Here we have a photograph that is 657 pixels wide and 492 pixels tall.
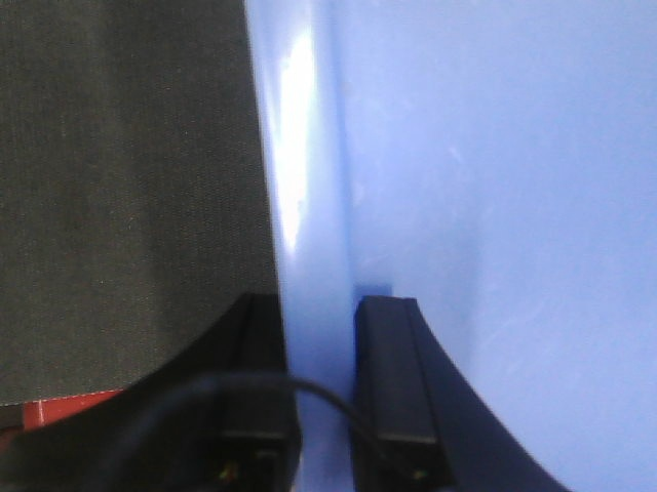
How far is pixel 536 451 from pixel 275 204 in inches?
5.11

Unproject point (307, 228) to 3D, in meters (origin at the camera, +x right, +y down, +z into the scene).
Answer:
(-0.002, 0.001, 0.092)

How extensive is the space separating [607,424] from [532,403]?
2.5cm

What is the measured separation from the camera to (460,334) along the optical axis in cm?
15.7

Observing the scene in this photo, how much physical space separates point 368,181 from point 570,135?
0.196 ft

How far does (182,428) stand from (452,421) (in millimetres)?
38

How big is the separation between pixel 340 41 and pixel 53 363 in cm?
23.7

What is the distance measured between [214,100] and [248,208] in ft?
0.204

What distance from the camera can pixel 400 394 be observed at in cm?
8.0

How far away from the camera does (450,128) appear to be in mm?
145

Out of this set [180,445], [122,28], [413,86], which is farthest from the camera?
[122,28]

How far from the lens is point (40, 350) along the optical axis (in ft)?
0.902

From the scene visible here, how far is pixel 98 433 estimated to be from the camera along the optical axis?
0.066m

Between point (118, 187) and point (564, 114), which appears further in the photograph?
point (118, 187)

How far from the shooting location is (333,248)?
0.307 feet

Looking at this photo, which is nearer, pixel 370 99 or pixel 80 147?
pixel 370 99

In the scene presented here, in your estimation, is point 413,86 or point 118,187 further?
point 118,187

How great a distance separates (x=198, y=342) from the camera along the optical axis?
91mm

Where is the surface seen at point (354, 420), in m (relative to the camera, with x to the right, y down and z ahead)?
(0.006, 0.033, 0.085)

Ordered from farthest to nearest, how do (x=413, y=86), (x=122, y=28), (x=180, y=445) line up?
(x=122, y=28) > (x=413, y=86) > (x=180, y=445)

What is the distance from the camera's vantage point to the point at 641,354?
15.7 centimetres

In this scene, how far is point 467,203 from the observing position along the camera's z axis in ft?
0.489

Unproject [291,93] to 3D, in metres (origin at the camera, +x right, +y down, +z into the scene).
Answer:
(-0.004, -0.023, 0.088)
